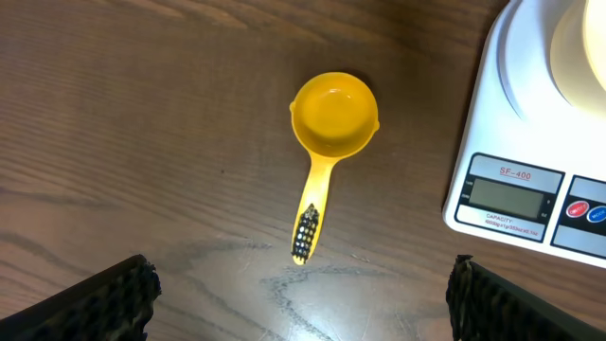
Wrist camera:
Query: Quick one: lateral offset from the jaws to the bright yellow long-handled scoop at pixel (326, 142)?
Result: 17 millimetres to the right
Query: How far past the fingertips, in the pointing direction, is the bright yellow long-handled scoop at pixel (326, 142)?
Result: about 169 millimetres
